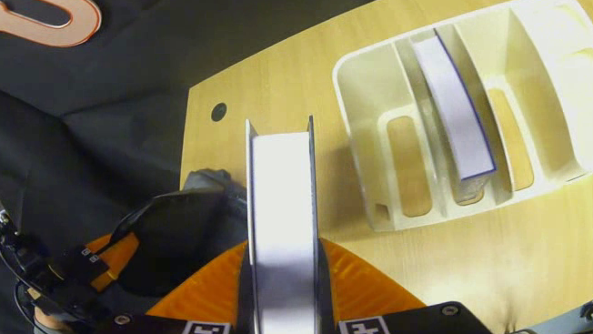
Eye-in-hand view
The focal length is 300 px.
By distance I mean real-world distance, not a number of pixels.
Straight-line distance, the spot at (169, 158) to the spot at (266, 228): 0.98 m.
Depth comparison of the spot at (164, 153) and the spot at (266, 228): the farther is the spot at (164, 153).
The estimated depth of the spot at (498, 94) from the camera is 0.37 m.
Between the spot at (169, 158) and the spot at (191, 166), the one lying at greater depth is the spot at (169, 158).
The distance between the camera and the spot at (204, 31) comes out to 0.58 m.
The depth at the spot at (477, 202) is 0.37 m.
